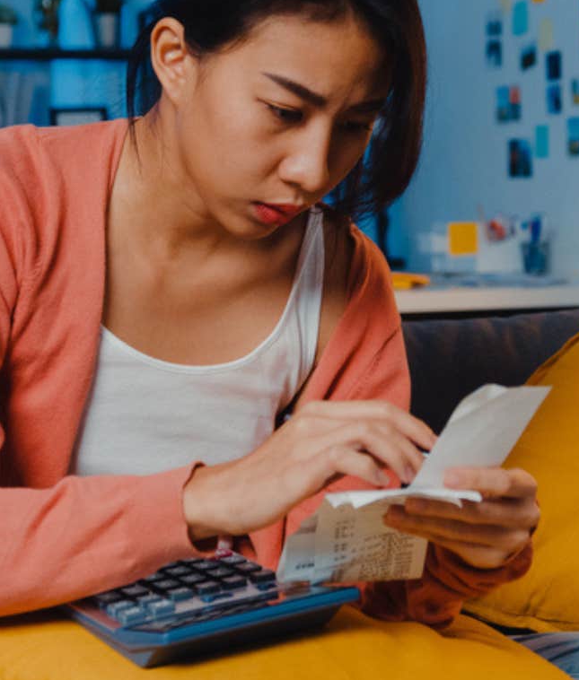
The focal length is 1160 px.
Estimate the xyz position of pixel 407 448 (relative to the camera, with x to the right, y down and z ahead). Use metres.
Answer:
(0.08, 0.07, 0.75)

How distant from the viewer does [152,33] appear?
101cm

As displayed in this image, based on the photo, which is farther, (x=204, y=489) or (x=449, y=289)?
(x=449, y=289)

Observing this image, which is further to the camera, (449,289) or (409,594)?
(449,289)

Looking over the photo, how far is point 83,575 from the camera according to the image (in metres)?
0.77

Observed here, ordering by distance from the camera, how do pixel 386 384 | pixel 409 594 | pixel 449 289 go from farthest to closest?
pixel 449 289 → pixel 386 384 → pixel 409 594

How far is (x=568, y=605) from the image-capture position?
3.83 ft

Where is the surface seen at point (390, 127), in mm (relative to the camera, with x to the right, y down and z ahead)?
(90, -189, 1029)

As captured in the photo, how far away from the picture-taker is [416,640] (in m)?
0.79

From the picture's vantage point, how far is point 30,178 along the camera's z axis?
954 mm

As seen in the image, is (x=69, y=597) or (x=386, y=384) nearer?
(x=69, y=597)

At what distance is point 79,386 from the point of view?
3.17 ft

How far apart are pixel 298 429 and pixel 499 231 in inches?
90.2

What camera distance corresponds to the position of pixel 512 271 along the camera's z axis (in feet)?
9.65

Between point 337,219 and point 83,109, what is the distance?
94.1 inches

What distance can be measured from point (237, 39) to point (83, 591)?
435 mm

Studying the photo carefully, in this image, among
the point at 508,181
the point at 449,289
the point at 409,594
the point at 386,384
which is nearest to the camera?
the point at 409,594

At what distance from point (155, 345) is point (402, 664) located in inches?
16.2

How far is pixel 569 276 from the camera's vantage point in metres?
2.89

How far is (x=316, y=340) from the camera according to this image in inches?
44.1

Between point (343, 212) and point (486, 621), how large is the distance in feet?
1.51

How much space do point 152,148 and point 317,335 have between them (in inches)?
9.4

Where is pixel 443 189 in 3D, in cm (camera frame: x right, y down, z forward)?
(47, -46, 354)
